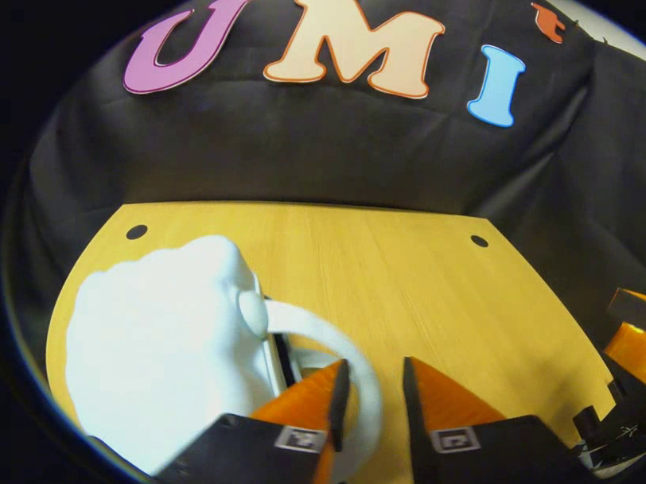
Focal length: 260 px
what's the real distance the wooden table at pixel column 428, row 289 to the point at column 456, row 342 12.2 centimeters
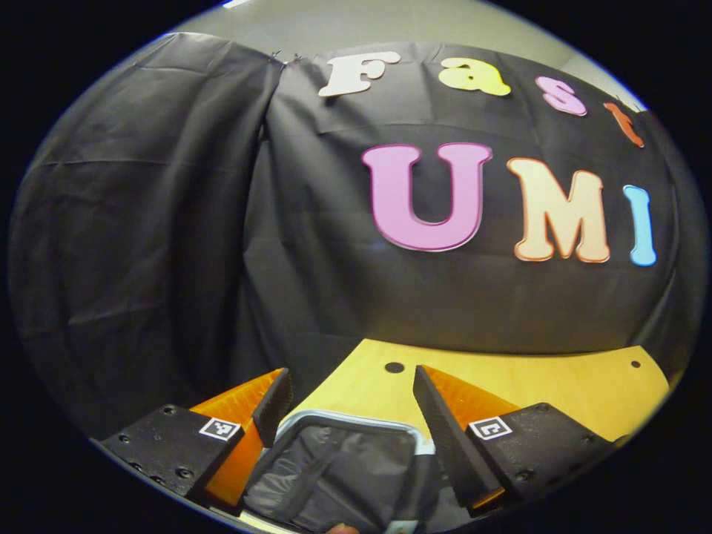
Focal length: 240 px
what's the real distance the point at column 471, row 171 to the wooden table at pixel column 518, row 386 59.0 centimeters
